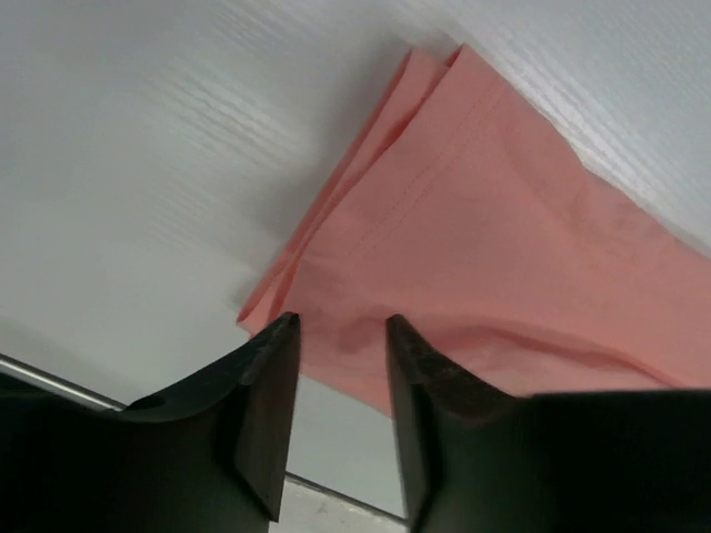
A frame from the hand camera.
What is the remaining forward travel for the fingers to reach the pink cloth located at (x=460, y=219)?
7 cm
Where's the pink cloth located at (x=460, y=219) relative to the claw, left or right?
Right
